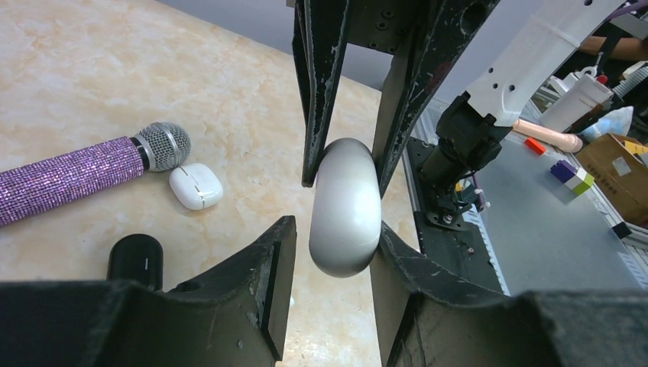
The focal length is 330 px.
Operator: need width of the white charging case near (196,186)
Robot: Approximately 0.044 m
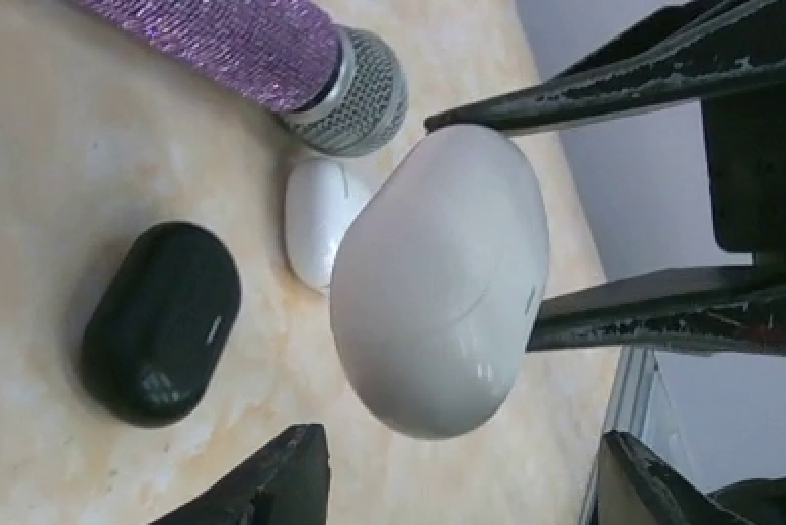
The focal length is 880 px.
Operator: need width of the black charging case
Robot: Approximately 0.036 m
